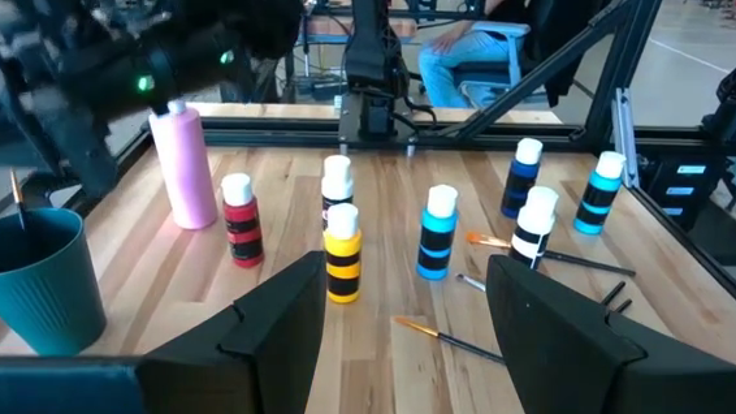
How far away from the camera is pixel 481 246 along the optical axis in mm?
488

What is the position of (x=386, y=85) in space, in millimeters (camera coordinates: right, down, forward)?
(28, -180, 622)

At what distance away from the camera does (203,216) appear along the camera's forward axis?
1.633 ft

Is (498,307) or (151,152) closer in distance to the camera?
(498,307)

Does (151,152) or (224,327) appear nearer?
(224,327)

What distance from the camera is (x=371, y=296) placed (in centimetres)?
42.0

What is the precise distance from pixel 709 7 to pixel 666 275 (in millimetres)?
6701

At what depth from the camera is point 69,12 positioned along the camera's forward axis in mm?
229

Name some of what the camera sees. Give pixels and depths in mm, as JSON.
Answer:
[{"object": "single cup", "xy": [33, 281], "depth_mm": 298}]

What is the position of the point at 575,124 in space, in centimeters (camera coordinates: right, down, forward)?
(37.6, -15.0, 75.4)

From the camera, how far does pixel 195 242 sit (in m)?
0.482

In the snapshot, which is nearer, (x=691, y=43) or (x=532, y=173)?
(x=532, y=173)

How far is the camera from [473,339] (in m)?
0.380

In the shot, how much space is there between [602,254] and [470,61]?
5.122 feet

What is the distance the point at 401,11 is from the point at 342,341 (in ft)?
5.754

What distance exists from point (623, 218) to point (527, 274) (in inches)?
21.37

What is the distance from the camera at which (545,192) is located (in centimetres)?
40.2

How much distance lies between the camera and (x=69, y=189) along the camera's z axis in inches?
20.80
